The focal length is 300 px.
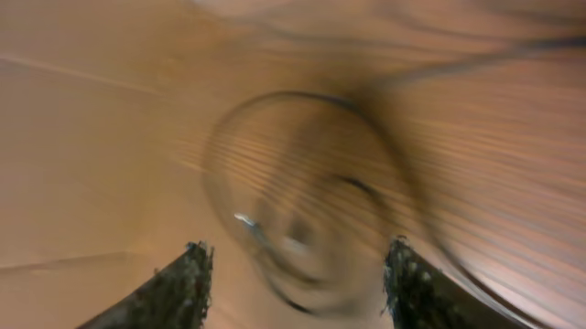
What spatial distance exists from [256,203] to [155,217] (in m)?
0.386

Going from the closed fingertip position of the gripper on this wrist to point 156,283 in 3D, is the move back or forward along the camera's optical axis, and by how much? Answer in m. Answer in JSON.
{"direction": "back", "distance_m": 0.027}

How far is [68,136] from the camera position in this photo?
0.592 meters

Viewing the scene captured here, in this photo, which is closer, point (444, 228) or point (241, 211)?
point (444, 228)

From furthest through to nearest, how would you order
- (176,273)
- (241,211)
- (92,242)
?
(92,242) > (241,211) > (176,273)

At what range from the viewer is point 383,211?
28.8cm

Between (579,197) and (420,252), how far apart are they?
115 millimetres

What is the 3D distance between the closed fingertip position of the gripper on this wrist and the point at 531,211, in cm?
20.5

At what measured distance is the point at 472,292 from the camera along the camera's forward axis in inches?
9.06

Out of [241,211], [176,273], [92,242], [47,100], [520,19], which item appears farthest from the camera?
[92,242]

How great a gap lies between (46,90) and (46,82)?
0.53 inches

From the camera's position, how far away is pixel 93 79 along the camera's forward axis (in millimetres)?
599

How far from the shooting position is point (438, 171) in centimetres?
25.5

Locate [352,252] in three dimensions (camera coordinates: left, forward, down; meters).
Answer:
(-0.065, 0.310, 0.094)

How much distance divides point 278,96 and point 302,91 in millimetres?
45

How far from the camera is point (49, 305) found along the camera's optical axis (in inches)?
24.65

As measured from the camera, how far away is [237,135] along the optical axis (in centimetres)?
47.5

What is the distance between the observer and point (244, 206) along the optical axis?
1.474ft

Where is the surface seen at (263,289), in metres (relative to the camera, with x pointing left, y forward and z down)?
(0.037, 0.405, 0.173)

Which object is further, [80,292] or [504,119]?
[80,292]

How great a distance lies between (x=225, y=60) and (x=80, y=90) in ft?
1.045

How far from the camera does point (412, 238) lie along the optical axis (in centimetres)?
26.6

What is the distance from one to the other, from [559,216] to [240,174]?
14.55 inches

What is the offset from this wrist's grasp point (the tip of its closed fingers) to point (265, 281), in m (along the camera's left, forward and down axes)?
(0.033, 0.307, 0.126)

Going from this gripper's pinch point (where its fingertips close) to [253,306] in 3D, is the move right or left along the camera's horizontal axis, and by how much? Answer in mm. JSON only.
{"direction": "left", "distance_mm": 52}

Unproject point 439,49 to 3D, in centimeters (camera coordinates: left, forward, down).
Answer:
(-13.2, 26.0, -10.0)

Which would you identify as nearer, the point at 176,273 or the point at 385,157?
the point at 176,273
